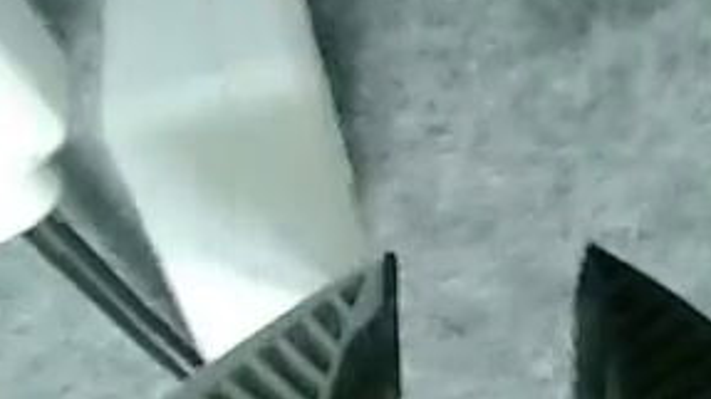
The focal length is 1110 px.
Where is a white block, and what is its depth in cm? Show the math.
Position in the image: (226, 140)
Edge pixels: (119, 179), (339, 119)
Span in the image = sqrt((339 - 119)^2 + (179 - 119)^2) = 228 px
Real span ≈ 2.2 cm
Depth = focal length * real span / span in the image = 1110 * 2.2 / 228 = 10.7 cm
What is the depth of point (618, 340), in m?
0.111
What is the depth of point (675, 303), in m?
0.116
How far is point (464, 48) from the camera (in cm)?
14.6
